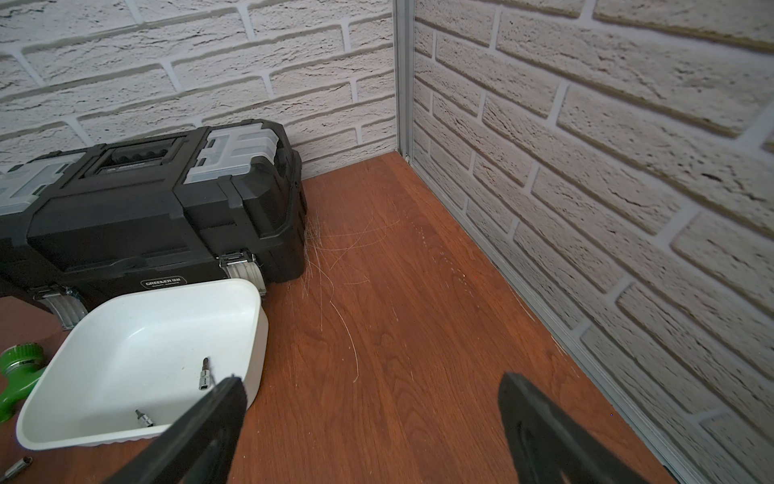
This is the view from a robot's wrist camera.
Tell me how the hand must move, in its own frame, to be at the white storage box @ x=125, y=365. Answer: 34.0 cm to the left, 22.0 cm down and 19.1 cm forward.
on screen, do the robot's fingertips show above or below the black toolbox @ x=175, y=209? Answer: Below.
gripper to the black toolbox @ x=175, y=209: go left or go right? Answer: Left.
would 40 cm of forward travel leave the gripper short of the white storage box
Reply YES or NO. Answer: NO.
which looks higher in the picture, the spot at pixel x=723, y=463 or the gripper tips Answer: The gripper tips.
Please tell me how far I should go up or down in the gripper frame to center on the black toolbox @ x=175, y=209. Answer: 2.5 cm down.
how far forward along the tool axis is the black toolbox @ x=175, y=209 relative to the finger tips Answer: 23.3 cm.
